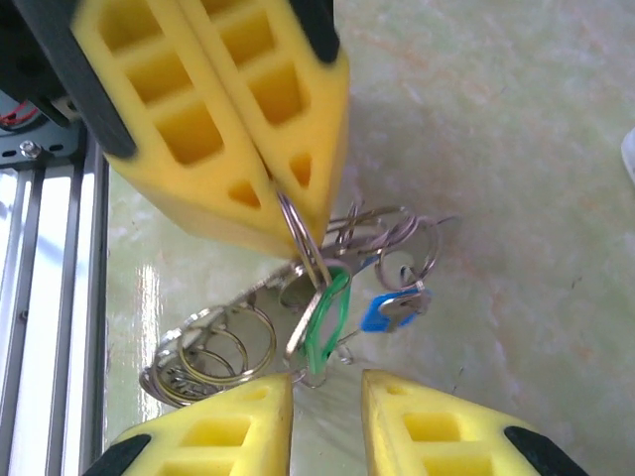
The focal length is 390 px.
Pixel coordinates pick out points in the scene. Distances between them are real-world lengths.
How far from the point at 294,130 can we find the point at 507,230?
0.271 m

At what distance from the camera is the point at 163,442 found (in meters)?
0.062

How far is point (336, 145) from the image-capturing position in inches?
3.06

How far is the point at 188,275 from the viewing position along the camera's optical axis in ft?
0.898

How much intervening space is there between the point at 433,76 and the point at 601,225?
195mm

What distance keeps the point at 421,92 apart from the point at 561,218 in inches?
6.43

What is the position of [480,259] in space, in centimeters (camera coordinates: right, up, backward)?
(12.0, -1.5, -28.8)

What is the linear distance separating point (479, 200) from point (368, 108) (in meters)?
0.127

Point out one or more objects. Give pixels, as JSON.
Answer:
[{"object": "blue-tagged key", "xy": [382, 312]}, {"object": "green-tagged key", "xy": [340, 297]}, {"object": "keyring", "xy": [301, 248]}]

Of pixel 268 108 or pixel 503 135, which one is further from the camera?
pixel 503 135

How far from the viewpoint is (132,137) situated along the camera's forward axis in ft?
0.232

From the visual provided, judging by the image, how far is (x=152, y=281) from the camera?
0.271 metres

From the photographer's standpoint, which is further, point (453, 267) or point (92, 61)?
point (453, 267)

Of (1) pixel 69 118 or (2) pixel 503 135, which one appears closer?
(1) pixel 69 118

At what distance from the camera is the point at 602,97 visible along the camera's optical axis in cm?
36.3

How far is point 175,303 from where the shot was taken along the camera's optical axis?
265mm

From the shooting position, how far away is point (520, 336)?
0.264m

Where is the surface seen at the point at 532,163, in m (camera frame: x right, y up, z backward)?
(0.181, 0.065, -0.327)
